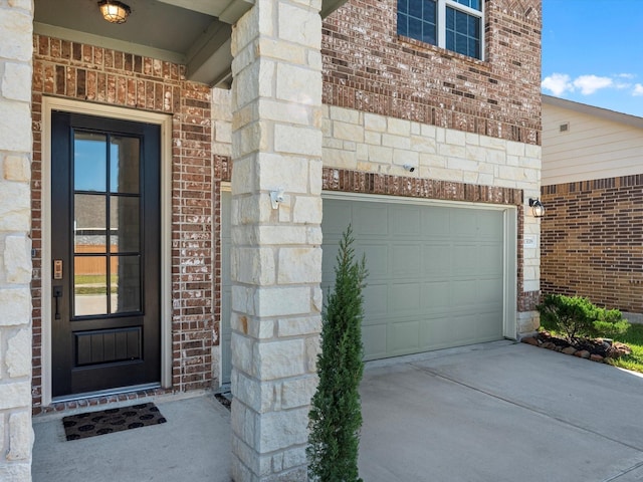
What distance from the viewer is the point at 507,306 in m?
6.88

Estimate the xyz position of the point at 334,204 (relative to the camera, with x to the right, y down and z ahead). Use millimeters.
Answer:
(151, -442, 5324)

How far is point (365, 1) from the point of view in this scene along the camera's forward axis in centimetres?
537

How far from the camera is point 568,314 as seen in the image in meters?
6.45

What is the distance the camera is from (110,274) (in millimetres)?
4082

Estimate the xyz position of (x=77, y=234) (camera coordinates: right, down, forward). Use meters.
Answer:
(-2.18, -0.06, 3.96)

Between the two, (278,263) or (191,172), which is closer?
(278,263)

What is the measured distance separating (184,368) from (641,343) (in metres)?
6.67

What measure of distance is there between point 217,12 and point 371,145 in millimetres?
2932

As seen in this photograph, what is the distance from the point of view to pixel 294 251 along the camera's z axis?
2.69m

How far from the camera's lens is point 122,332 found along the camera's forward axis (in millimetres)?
4125

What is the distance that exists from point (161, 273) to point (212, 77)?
1.93 m

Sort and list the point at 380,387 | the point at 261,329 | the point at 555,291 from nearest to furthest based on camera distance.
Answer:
the point at 261,329, the point at 380,387, the point at 555,291

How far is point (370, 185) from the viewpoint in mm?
5410

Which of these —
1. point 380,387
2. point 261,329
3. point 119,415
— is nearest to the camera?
point 261,329

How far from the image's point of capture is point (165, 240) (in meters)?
4.23

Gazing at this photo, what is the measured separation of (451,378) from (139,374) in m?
3.34

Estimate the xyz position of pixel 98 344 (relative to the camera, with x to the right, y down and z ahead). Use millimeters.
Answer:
(-2030, 948, 4031)

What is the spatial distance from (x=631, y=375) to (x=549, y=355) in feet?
3.24

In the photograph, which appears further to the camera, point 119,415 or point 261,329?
point 119,415

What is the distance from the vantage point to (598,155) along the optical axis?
28.8 feet

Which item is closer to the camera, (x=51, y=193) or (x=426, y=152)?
(x=51, y=193)

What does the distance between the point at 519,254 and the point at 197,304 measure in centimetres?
494
